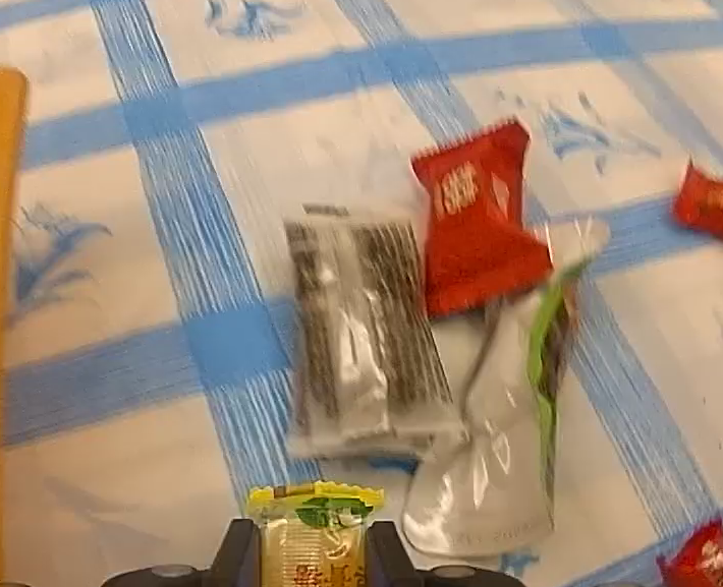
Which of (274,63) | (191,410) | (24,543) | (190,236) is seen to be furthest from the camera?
(274,63)

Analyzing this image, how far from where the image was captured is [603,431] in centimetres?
22.7

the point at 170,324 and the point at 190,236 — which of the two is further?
the point at 190,236

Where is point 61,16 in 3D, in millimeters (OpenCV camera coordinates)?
(-148, -142, 344)

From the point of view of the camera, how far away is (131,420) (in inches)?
8.57

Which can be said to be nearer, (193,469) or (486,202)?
(193,469)

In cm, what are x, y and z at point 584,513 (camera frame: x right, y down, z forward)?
(6.6, 6.4, 21.0)

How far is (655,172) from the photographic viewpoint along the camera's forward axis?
0.991 ft

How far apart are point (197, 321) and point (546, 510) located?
0.12 m

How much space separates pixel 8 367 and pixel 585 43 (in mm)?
300

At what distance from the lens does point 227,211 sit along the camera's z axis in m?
0.27

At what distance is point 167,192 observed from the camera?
27.3 cm

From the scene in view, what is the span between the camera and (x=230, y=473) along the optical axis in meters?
0.21

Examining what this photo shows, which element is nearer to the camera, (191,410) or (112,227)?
(191,410)

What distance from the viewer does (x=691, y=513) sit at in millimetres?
212

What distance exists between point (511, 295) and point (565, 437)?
0.05 m

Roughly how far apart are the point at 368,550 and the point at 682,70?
0.32 metres

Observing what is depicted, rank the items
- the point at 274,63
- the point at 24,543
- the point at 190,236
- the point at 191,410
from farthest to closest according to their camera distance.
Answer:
1. the point at 274,63
2. the point at 190,236
3. the point at 191,410
4. the point at 24,543

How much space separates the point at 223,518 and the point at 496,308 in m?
0.10

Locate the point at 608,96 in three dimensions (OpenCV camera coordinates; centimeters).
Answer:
(11.4, -9.2, 33.1)

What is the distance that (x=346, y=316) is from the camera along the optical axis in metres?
0.22

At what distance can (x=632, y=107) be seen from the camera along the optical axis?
32.8 cm

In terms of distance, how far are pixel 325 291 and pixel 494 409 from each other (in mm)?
60
